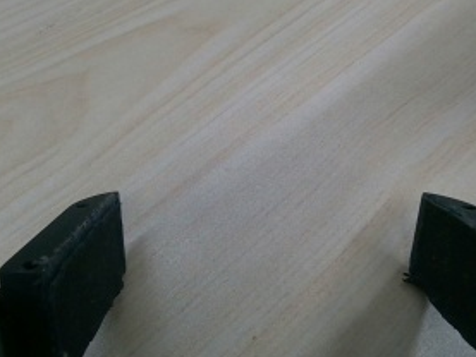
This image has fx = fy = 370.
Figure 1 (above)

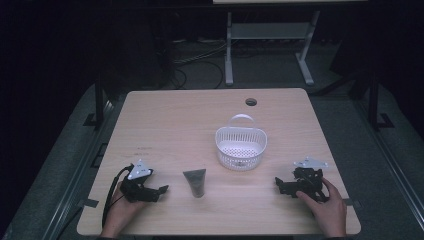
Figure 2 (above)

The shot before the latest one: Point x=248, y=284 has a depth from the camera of 10.3 cm.
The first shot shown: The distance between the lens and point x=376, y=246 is 10.8 cm.
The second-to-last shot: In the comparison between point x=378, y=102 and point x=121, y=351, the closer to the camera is point x=121, y=351.
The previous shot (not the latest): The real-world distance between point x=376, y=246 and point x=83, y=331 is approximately 8.0 cm.
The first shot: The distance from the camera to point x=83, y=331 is 6.9 cm.
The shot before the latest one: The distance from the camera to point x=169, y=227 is 11.1 cm.
